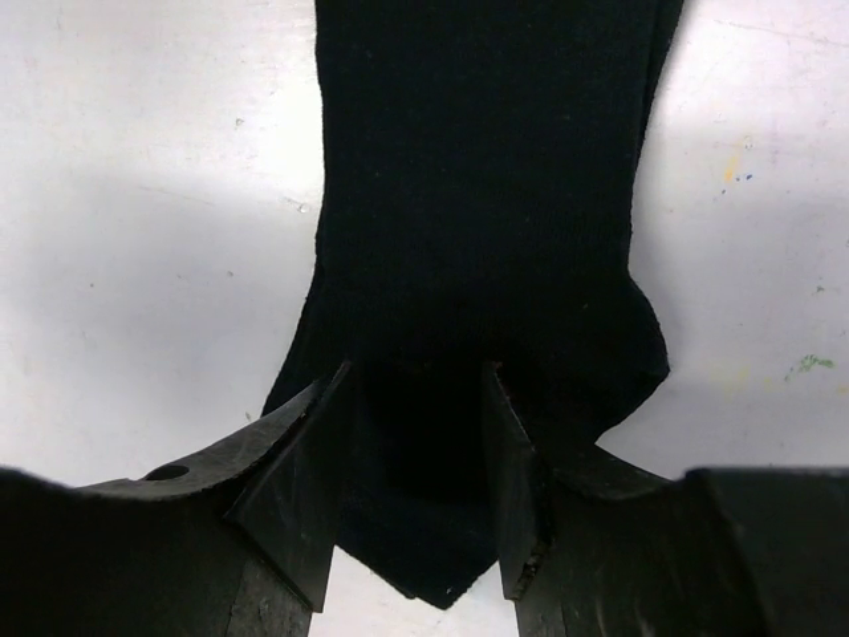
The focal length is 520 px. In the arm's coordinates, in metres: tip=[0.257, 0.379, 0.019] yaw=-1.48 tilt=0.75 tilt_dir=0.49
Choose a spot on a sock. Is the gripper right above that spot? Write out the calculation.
Sock: pixel (484, 122)
Going straight down, the gripper lands at: (423, 375)
Error right in the image ≈ 0.018 m
Error up in the image ≈ 0.070 m
Image right, in the arm's axes = (cos(yaw), sin(yaw)) = (cos(-1.48), sin(-1.48)) = (0.091, -0.996)
Image up, in the arm's axes = (-sin(yaw), cos(yaw)) = (0.996, 0.091)
Move = error right × image right + error up × image up = 0.018 × (0.091, -0.996) + 0.070 × (0.996, 0.091) = (0.071, -0.012) m
Goal = tip + move = (0.257, 0.379) + (0.071, -0.012) = (0.328, 0.367) m
Length of the move = √(0.071² + (-0.012)²) = 0.072 m
Lined up (within 0.02 m)? 0.072 ≥ 0.02, so no
